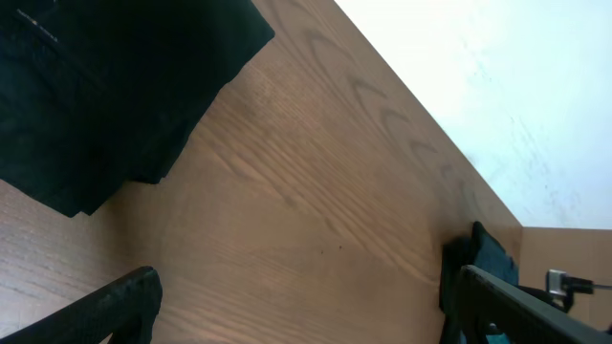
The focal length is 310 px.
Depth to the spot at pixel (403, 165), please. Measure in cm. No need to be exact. Somewhere near 61 centimeters.
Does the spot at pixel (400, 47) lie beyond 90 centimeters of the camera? No.
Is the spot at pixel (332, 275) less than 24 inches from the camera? Yes.
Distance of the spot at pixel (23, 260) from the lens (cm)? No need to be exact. Around 25 centimeters.
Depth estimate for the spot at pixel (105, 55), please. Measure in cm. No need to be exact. 24 centimeters or so.
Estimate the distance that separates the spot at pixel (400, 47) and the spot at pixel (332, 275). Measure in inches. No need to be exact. I'd say 16 inches.
